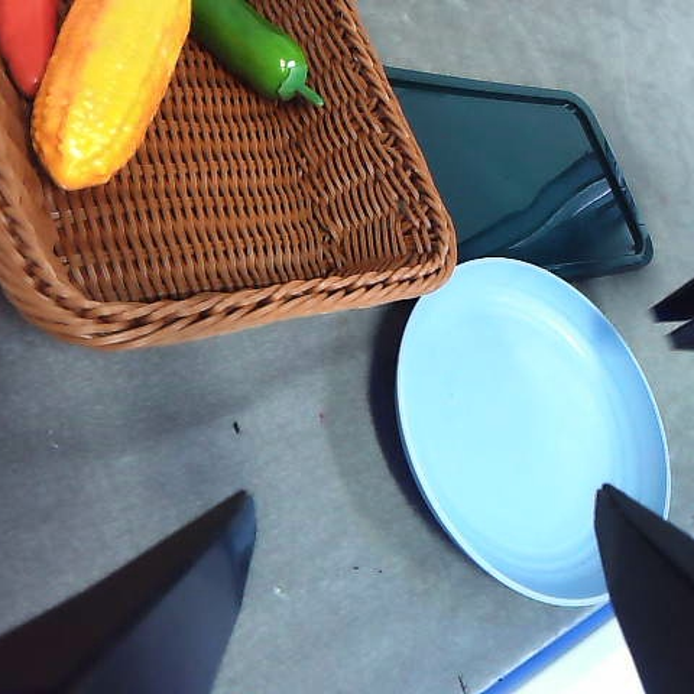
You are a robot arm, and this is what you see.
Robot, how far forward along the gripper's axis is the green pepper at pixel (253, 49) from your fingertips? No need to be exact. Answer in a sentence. Along the gripper's pointing direction, the green pepper at pixel (253, 49) lies ahead of the fingertips by 26 cm.
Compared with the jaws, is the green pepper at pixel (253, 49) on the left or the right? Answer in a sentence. To reach the green pepper at pixel (253, 49), the hand has to go left.
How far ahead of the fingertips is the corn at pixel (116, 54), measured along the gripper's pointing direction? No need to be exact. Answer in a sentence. The approach depth from the fingertips to the corn at pixel (116, 54) is about 19 cm.
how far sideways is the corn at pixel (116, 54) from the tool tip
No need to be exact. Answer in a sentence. The horizontal offset in the image from the tool tip to the corn at pixel (116, 54) is 13 cm to the left.
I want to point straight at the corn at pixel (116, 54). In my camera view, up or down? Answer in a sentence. From the wrist cam's viewpoint, getting the tool on the corn at pixel (116, 54) means going up.
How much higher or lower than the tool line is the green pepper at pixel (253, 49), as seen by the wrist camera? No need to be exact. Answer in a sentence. The end-effector-frame vertical offset from the gripper line to the green pepper at pixel (253, 49) comes out to 10 cm up.
